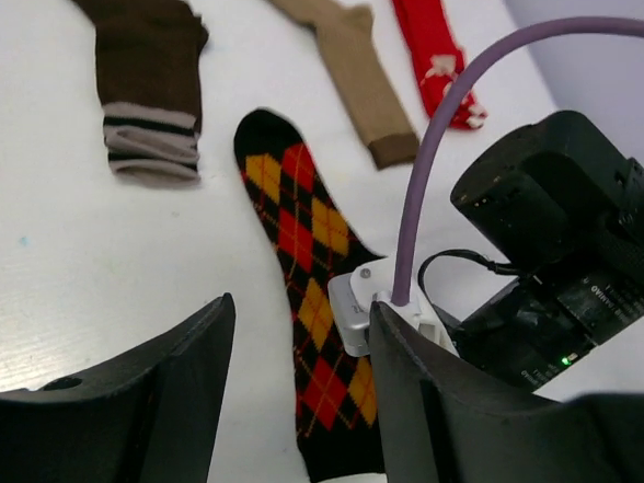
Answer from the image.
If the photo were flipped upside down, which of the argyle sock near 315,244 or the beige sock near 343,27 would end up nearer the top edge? the argyle sock
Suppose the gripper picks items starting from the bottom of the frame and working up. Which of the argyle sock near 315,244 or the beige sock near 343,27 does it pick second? the beige sock
